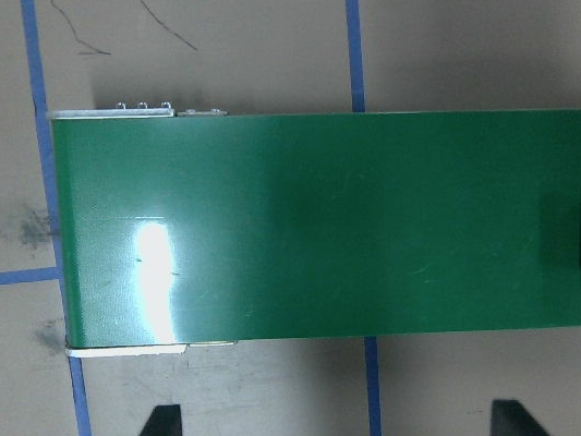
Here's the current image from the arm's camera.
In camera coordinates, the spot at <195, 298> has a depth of 13.4 inches.
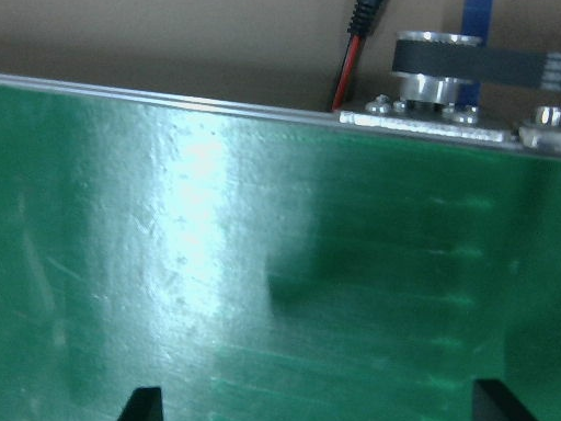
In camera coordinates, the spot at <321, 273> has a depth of 6.4 inches.
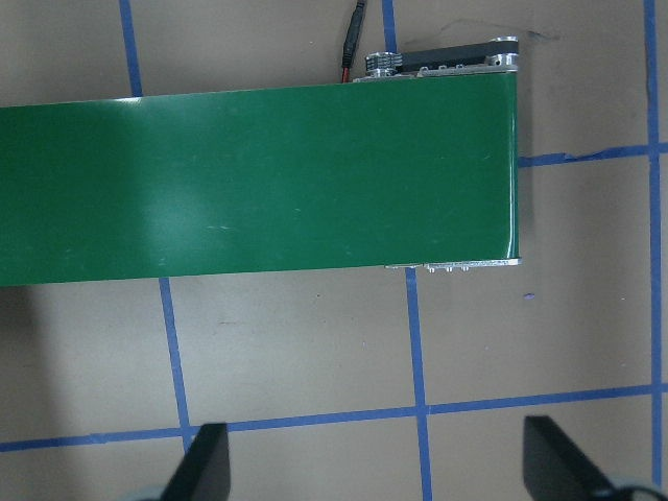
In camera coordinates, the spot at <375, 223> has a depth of 16.0 inches.
